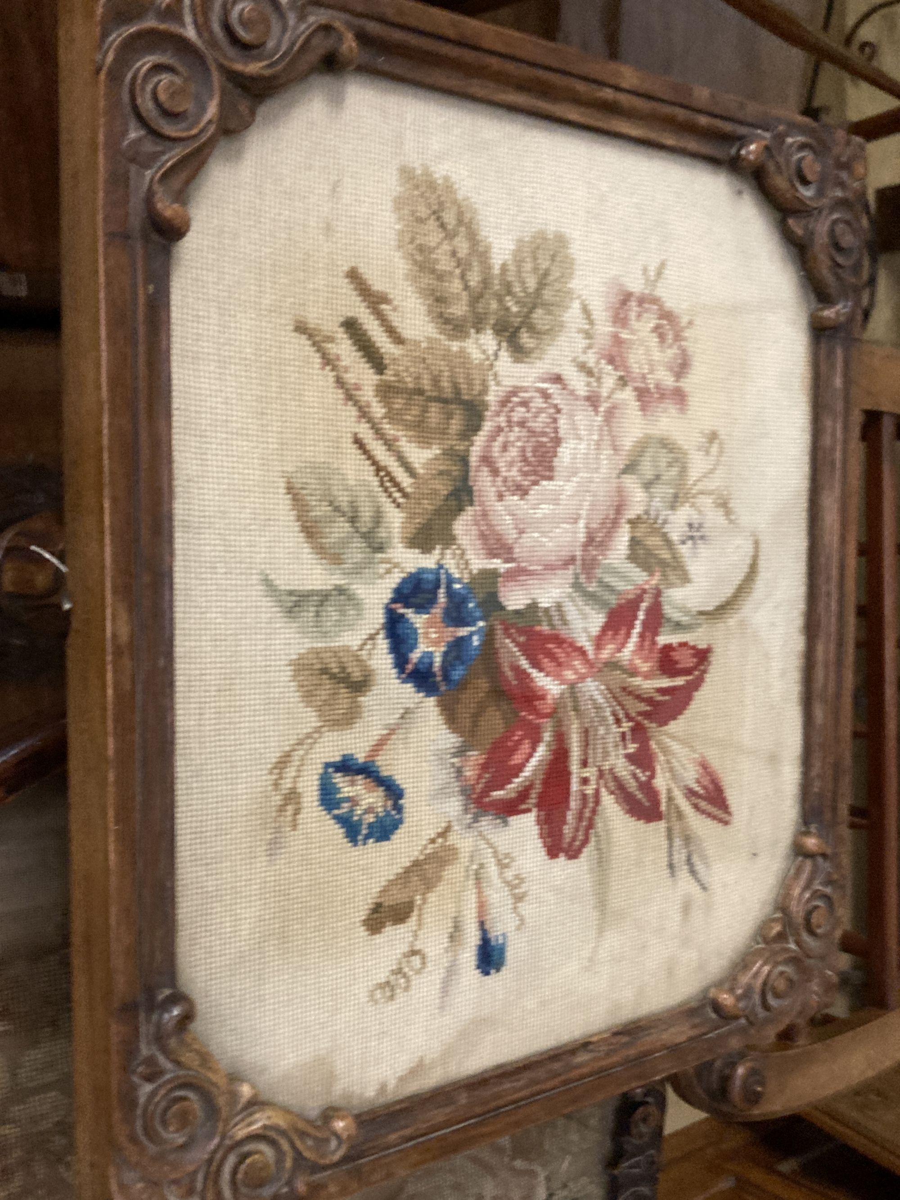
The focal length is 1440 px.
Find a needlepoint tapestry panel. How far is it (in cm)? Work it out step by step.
Location: (474, 586)
Endpoints: (452, 1075), (503, 110)
Size in pixels = √((503 - 452)² + (1075 - 110)²) = 966 px
Physical size ≈ 47.4 cm
Distance = focal length × physical size / size in pixels = 1440 × 47.4 / 966 = 70.7 cm
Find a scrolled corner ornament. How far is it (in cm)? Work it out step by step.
Location: (821, 214)
Endpoints: (785, 125), (859, 331)
Size in pixels = √((859 - 785)² + (331 - 125)²) = 219 px
Physical size ≈ 12.6 cm
Distance = focal length × physical size / size in pixels = 1440 × 12.6 / 219 = 82.8 cm
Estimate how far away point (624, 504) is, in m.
0.761
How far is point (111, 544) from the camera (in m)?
0.609
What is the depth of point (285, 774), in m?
0.656
